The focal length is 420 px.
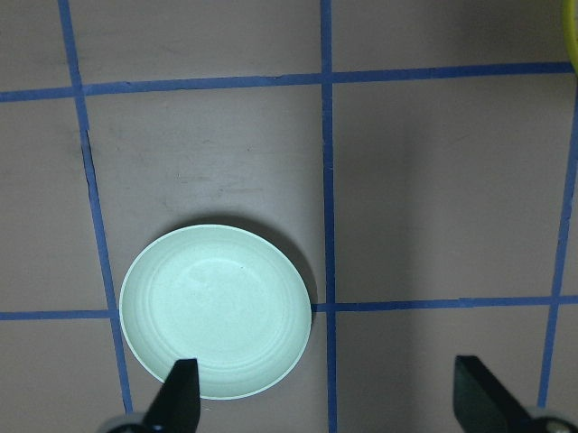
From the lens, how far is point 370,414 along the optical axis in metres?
0.489

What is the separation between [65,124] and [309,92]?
0.799ft

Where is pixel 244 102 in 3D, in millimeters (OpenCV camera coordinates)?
(-47, -110, 404)

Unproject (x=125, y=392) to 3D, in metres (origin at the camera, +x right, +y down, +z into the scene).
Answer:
(-0.197, 0.208, 0.488)

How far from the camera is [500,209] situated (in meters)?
0.426

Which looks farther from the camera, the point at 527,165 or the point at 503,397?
the point at 527,165

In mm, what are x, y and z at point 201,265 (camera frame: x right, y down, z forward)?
(-97, 53, 444)

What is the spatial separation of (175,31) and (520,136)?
1.134 feet

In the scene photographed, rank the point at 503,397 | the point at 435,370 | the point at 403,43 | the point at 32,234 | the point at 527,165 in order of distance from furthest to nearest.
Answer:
the point at 435,370 → the point at 32,234 → the point at 527,165 → the point at 403,43 → the point at 503,397

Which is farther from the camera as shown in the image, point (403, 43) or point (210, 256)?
point (210, 256)

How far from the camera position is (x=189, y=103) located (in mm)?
406

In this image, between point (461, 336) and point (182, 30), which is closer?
point (182, 30)

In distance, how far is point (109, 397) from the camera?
490 mm

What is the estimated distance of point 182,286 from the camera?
450mm

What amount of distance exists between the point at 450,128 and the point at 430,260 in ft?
0.448

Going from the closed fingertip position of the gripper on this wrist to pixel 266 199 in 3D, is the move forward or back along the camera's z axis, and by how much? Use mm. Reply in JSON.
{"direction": "forward", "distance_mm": 268}

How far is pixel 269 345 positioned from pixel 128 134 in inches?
10.53

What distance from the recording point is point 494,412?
4.64 inches

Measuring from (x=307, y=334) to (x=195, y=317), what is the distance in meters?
0.125

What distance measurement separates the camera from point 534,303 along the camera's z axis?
17.72 inches

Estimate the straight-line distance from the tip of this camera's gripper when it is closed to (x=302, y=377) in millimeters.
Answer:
342

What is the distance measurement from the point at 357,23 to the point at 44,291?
0.430 meters

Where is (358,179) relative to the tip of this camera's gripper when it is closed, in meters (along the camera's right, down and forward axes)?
(0.055, -0.095, 0.260)

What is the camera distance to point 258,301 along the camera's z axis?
452mm

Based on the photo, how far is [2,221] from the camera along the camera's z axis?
1.444 ft

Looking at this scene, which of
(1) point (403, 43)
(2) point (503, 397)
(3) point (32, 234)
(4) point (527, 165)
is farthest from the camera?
(3) point (32, 234)

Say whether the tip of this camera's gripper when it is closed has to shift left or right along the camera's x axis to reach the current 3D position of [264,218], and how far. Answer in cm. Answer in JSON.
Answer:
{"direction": "left", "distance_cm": 4.2}
